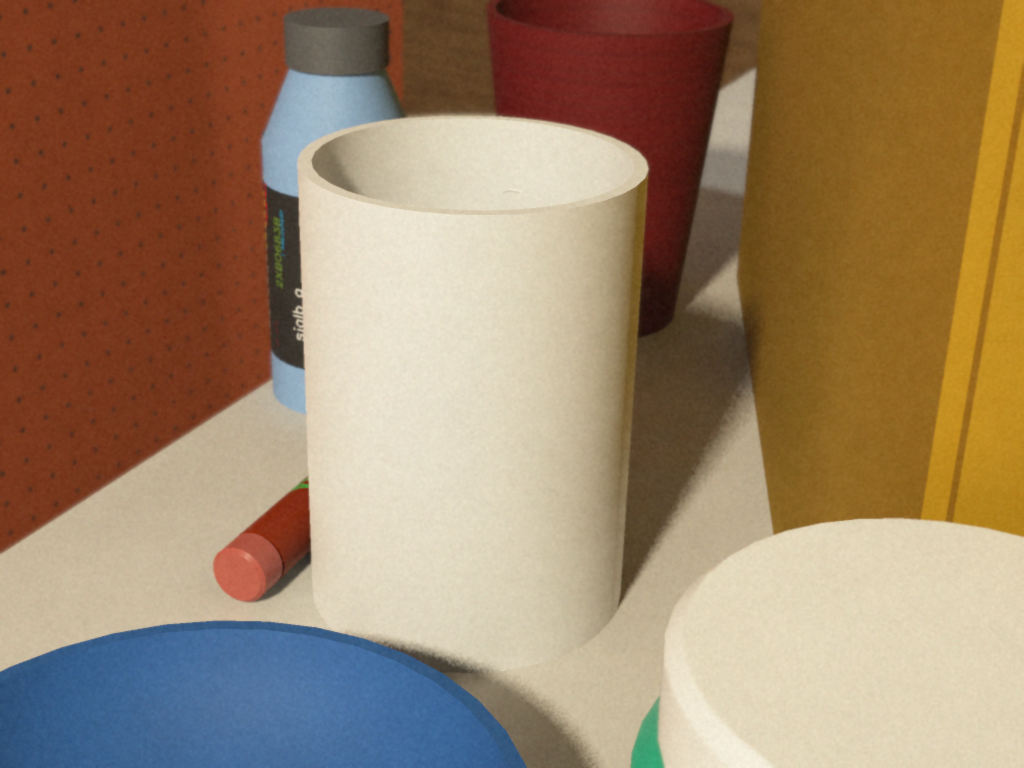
Give an estimate of the overall length of the mug near (469, 382).
Answer: 5.2 in
Any idea how wide the mug near (469, 382) is?
Answer: 2.9 in
Estimate how far from the lens the mug near (469, 382) is.
Answer: 12.1 in
